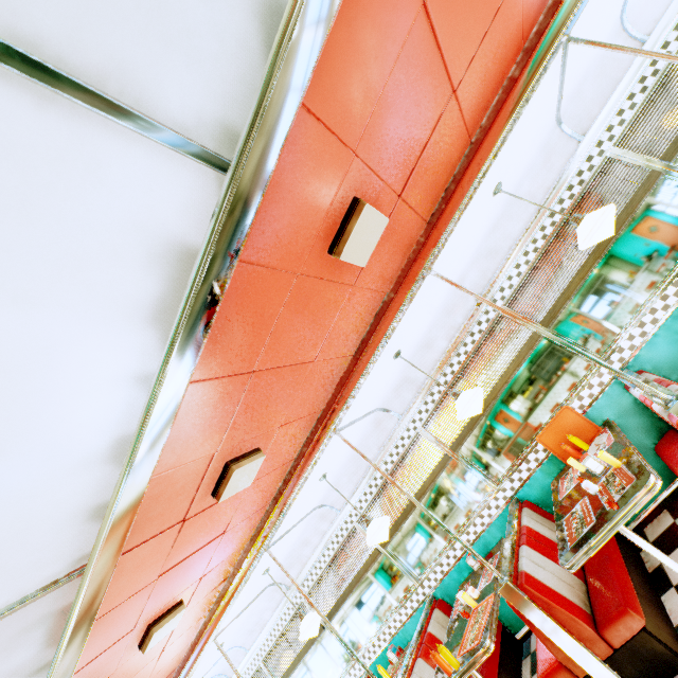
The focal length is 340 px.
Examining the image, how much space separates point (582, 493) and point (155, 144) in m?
4.10

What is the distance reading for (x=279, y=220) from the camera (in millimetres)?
1554

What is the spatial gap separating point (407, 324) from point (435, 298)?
589 mm

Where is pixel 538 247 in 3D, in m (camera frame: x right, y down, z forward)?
(2.42, -1.11, 4.10)

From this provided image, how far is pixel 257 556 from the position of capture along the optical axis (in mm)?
3926

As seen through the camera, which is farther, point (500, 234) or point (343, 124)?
point (500, 234)

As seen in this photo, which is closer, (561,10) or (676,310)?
(561,10)

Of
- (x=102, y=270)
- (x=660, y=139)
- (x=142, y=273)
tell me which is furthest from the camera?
(x=660, y=139)

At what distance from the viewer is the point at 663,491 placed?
3.62m

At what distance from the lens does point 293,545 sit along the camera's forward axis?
5719 millimetres

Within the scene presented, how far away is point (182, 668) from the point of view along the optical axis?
188 inches

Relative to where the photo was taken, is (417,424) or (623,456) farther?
(417,424)

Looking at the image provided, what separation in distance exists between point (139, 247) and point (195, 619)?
495 cm

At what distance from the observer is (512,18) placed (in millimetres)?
2107

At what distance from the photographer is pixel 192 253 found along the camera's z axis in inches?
46.2

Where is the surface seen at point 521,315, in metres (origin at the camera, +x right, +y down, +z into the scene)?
(2.28, -0.30, 4.23)

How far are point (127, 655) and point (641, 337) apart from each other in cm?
598

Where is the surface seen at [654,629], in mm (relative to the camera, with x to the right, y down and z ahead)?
(2342, 2161, 2520)

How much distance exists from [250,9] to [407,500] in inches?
214

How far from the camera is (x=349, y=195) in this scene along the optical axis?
184 centimetres

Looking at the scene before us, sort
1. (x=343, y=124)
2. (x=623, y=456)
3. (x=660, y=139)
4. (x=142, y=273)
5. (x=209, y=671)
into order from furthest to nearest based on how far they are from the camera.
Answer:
1. (x=209, y=671)
2. (x=660, y=139)
3. (x=623, y=456)
4. (x=343, y=124)
5. (x=142, y=273)

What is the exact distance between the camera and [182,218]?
3.53 ft

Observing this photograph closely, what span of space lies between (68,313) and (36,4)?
0.68m
